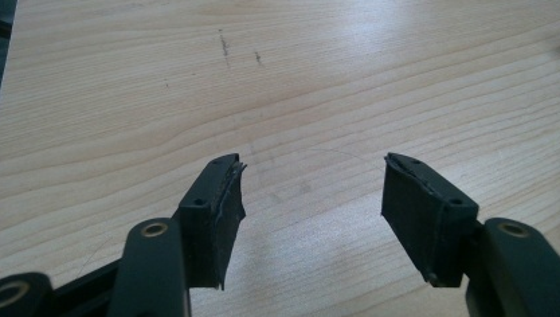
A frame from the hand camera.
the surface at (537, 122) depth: 17 centimetres
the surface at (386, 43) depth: 21 centimetres
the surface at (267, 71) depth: 20 centimetres
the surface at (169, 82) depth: 19 centimetres
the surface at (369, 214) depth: 15 centimetres
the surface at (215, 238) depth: 7 centimetres
